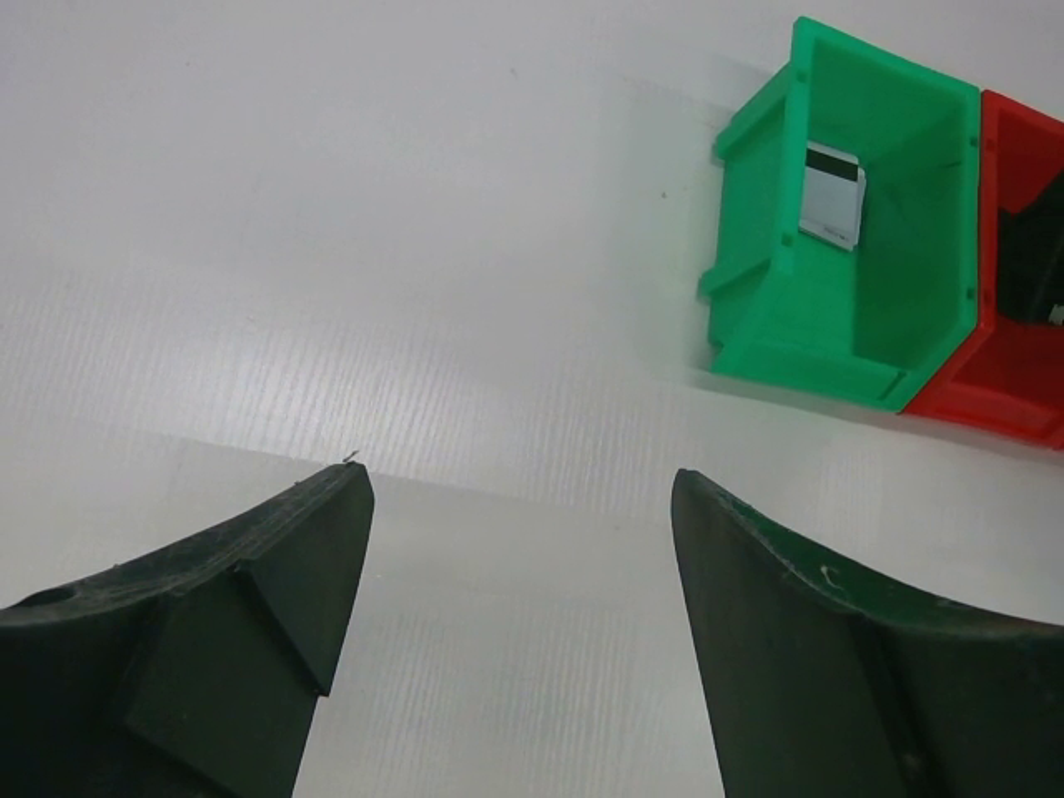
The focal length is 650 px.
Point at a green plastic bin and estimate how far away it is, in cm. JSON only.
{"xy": [858, 325], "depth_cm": 39.3}
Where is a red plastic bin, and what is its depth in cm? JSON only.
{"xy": [1021, 158], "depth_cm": 38.2}
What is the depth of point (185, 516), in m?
0.290
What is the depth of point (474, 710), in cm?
31.2
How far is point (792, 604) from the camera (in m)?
0.076
